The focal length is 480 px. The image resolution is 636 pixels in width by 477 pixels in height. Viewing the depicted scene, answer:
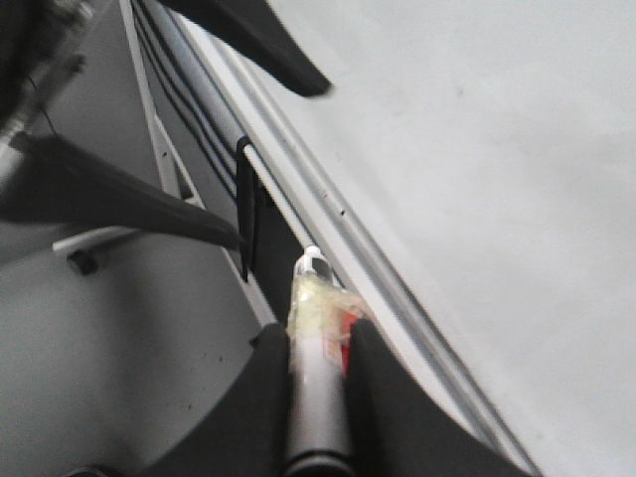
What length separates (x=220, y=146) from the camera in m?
0.570

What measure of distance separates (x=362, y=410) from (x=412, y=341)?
0.817 feet

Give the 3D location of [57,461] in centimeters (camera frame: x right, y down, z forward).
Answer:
(-52.4, 46.2, 97.0)

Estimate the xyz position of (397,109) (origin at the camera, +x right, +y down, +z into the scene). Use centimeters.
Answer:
(3.7, -5.8, 23.8)

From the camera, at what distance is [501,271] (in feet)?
0.697

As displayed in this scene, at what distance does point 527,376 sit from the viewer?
223 mm

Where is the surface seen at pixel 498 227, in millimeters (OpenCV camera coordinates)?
(74, 0, 205)

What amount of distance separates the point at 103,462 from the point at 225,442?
109.4 centimetres

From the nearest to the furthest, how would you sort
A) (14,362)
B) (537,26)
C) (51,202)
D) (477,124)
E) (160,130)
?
(51,202)
(537,26)
(477,124)
(160,130)
(14,362)

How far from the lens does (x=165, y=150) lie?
1.103 meters

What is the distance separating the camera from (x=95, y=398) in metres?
1.062

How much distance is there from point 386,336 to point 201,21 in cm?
24.3

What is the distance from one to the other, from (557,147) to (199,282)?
117.5cm

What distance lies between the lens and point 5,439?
38.90 inches

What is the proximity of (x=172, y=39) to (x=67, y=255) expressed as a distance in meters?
0.838

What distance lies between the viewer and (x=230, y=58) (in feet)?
1.413

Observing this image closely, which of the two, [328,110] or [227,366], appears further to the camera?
[227,366]

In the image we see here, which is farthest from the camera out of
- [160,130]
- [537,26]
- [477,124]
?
[160,130]

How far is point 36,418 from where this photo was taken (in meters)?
1.022

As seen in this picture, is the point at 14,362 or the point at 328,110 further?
the point at 14,362

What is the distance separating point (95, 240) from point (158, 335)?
307mm

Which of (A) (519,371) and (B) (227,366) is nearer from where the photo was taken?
(A) (519,371)

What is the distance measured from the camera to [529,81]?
16.7 centimetres
